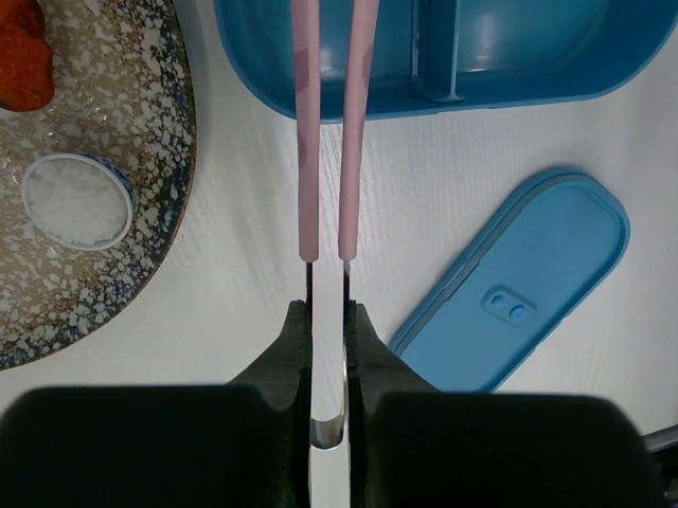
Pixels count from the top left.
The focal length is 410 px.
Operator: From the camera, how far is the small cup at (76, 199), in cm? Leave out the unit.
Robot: 16.2
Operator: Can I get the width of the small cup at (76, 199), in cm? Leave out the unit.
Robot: 4.3
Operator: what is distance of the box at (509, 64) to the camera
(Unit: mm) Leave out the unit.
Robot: 204
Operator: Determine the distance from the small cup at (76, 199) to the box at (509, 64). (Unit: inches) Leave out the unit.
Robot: 8.1
